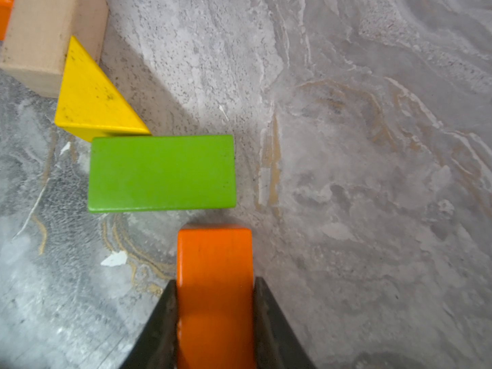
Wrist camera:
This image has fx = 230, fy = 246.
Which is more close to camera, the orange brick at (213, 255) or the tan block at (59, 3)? the orange brick
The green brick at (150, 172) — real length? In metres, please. approximately 0.060 metres
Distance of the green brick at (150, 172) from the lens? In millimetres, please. approximately 95 millimetres
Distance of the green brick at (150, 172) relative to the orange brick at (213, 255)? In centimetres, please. approximately 4.0 centimetres
